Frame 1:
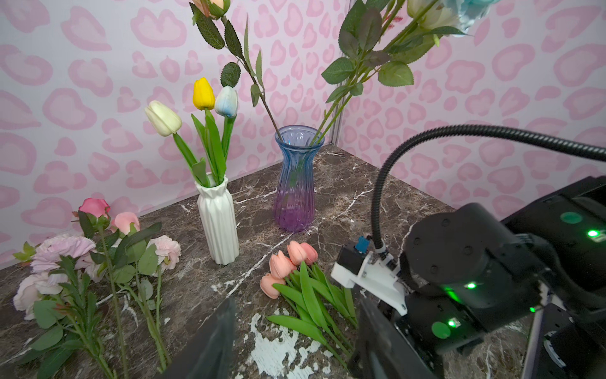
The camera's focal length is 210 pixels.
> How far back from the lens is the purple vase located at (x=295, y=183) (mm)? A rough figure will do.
458
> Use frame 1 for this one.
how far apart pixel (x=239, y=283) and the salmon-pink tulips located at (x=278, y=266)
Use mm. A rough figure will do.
90
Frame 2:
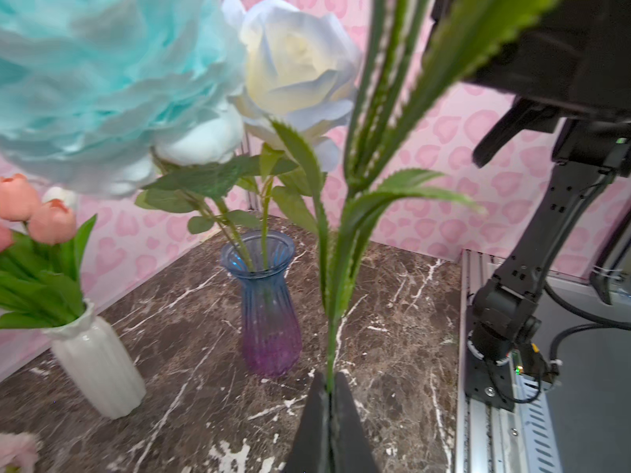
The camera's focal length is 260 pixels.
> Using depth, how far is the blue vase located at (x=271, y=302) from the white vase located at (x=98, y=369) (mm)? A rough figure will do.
234
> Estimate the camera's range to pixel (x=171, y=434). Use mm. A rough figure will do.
398
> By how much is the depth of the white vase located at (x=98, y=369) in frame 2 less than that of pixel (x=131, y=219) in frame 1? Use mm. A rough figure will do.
81
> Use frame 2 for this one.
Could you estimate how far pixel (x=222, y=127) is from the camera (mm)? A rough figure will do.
96
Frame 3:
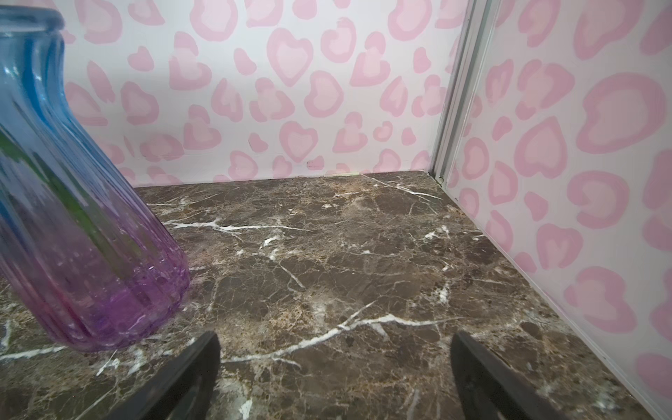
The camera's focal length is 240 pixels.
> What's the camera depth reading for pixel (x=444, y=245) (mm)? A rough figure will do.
307
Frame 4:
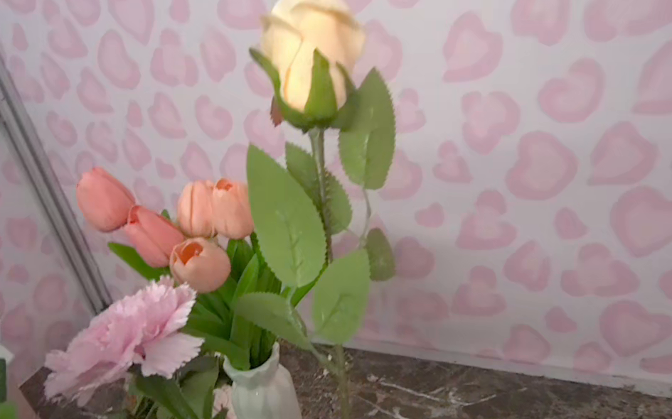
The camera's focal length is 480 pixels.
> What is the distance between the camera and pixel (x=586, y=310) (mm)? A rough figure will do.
571
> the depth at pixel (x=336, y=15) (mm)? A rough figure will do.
238
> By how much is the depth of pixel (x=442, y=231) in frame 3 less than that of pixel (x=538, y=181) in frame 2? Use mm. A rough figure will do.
265
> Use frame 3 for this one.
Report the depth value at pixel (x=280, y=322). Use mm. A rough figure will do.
224
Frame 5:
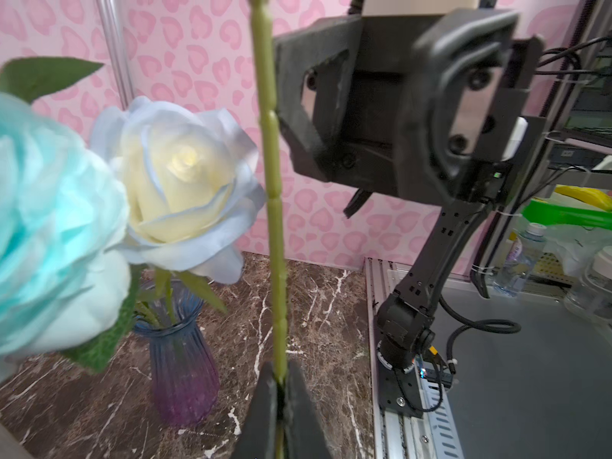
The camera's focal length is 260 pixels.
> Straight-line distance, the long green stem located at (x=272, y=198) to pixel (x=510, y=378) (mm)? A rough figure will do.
676
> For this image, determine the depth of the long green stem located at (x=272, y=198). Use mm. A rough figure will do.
62
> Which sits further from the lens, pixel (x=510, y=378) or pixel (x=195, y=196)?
pixel (x=510, y=378)
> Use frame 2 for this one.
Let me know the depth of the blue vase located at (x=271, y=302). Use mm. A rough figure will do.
395
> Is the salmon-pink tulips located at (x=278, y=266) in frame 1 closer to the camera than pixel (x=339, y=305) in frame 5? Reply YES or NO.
YES
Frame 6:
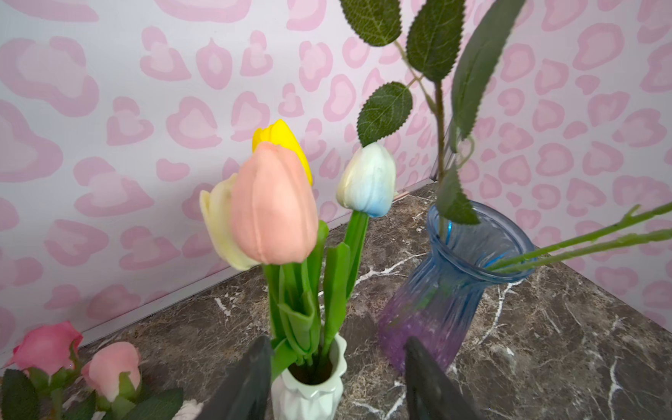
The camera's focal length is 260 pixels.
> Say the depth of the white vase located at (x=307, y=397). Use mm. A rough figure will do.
173
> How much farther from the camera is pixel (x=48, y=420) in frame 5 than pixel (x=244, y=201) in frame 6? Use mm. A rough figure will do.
280
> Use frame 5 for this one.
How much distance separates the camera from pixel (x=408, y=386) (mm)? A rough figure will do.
492
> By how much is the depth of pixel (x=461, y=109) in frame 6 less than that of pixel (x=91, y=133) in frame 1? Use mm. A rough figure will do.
317
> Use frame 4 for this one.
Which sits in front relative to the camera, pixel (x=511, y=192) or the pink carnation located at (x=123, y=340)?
pink carnation located at (x=123, y=340)
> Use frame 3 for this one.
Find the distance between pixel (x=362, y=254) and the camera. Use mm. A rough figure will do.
295
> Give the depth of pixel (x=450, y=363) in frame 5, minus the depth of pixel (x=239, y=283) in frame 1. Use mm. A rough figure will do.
116
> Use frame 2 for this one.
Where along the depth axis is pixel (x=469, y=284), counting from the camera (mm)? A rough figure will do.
626
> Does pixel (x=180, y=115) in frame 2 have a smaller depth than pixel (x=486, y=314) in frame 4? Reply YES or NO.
YES
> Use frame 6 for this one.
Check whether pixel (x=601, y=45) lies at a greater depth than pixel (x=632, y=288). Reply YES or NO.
NO
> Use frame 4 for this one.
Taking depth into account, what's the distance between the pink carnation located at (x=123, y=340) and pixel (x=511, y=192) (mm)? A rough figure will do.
464
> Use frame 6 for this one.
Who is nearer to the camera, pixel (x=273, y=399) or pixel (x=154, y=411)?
pixel (x=273, y=399)
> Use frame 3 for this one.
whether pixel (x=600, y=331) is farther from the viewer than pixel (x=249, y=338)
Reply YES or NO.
YES
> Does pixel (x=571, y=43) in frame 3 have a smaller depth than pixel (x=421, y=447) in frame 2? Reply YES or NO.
YES
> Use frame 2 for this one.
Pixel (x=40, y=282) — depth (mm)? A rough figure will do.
299
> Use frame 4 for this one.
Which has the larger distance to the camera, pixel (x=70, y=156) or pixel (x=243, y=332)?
pixel (x=70, y=156)
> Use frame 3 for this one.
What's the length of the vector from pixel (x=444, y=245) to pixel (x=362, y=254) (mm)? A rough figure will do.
109
